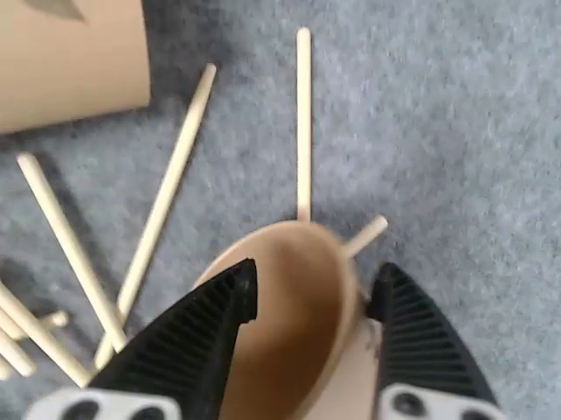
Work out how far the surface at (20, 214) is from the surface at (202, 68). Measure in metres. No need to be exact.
roughly 0.09 m
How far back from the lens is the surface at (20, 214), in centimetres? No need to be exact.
Approximately 15 cm.
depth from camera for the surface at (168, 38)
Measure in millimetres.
The camera is 155 mm from the surface at (168, 38).
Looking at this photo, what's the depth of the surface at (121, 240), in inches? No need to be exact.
The camera is 6 in from the surface at (121, 240).
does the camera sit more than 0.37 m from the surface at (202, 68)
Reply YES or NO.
NO
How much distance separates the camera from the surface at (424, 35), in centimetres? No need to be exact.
Approximately 18 cm.
